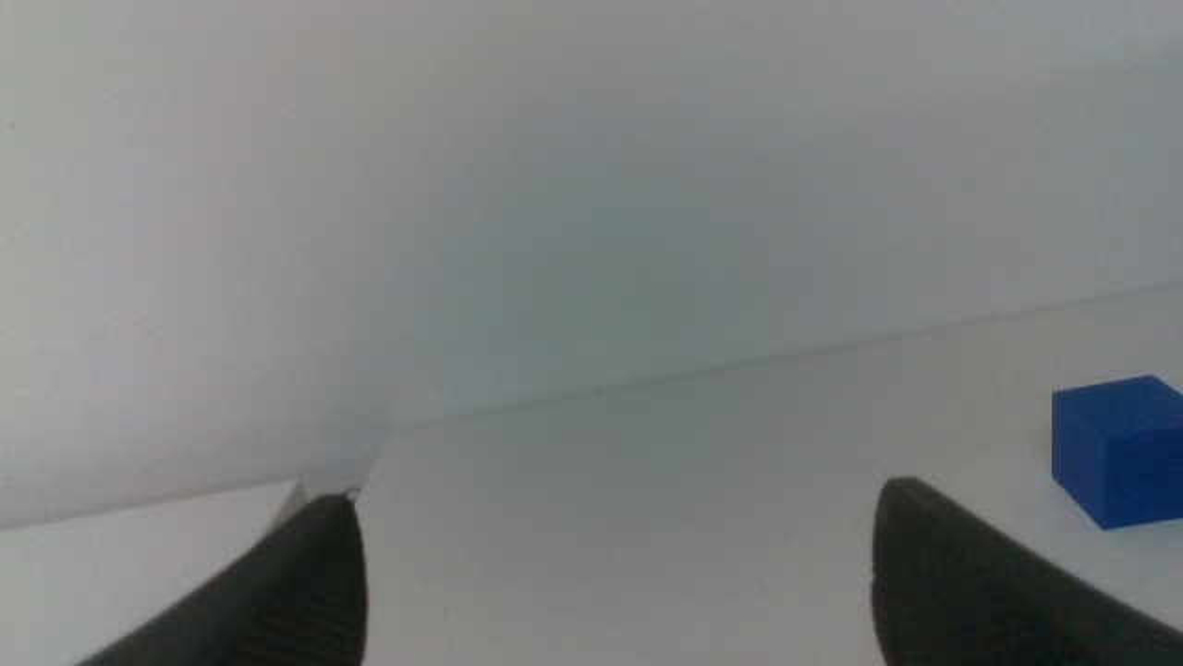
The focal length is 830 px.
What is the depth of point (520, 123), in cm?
58.0
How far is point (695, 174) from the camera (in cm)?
59.3
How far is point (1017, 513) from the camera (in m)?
0.416
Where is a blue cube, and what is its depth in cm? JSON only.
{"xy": [1119, 450], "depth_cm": 38.0}
